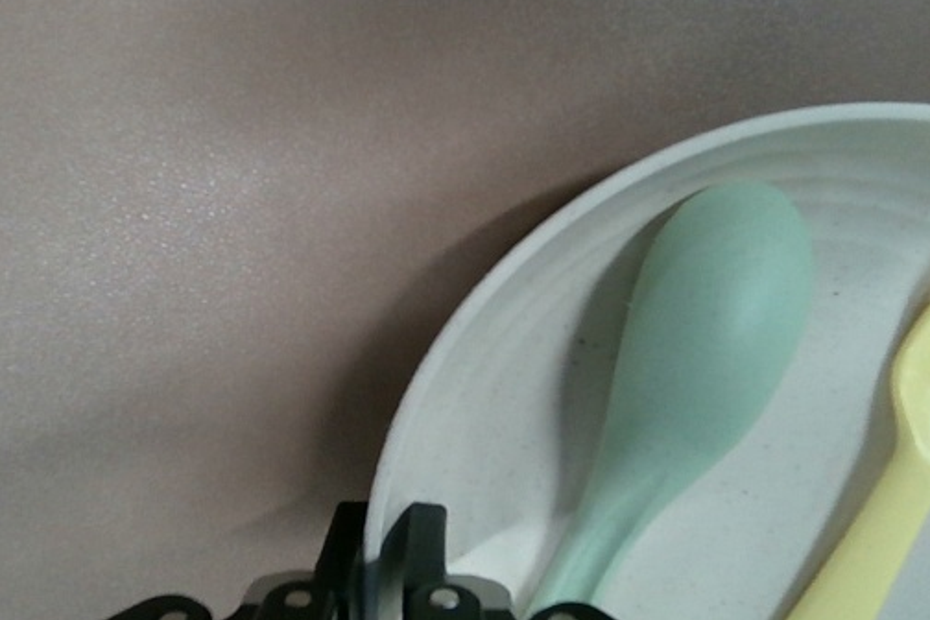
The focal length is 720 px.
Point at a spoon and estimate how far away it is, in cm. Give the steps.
Pixel: (726, 281)
Endpoints: (612, 386), (747, 430)
Size in the image = sqrt((747 - 612)^2 + (430 - 386)^2) = 142 px
Physical size ≈ 2.8 cm
Distance from the camera = focal length * physical size / size in the image = 720 * 2.8 / 142 = 14.2 cm
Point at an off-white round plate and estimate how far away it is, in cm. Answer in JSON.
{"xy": [894, 183], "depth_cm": 14.1}
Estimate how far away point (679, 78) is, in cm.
14.8
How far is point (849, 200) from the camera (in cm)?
14.3
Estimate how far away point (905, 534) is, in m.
0.163
